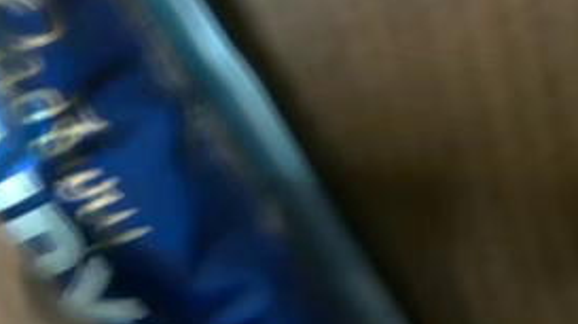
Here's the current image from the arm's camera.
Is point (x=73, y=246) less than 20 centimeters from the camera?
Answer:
Yes.
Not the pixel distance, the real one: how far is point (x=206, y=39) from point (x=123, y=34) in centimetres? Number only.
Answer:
1.2
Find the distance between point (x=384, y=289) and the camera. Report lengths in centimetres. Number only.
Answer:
10.8
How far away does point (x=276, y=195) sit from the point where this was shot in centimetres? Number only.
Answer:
8.8
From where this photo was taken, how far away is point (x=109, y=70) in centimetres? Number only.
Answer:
7.4
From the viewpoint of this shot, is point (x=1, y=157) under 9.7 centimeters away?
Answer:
Yes.
